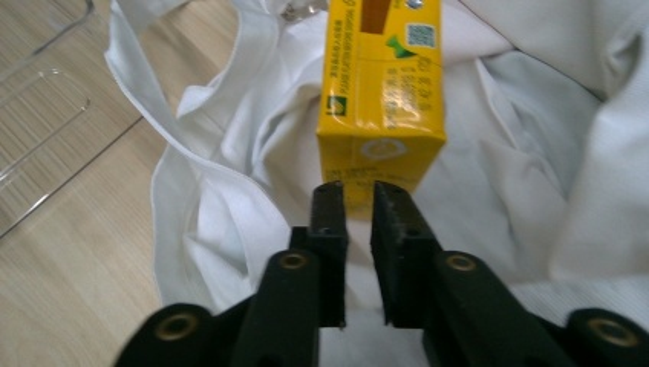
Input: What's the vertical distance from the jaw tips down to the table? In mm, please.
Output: 90 mm
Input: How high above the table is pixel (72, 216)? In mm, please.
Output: 0 mm
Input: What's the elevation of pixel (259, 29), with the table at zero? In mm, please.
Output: 59 mm
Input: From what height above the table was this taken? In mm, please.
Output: 198 mm
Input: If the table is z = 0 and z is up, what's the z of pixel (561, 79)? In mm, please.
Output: 40 mm
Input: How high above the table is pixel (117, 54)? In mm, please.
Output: 66 mm
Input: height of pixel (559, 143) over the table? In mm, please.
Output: 16 mm
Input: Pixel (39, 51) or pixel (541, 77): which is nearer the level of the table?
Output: pixel (39, 51)
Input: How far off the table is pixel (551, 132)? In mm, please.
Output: 15 mm
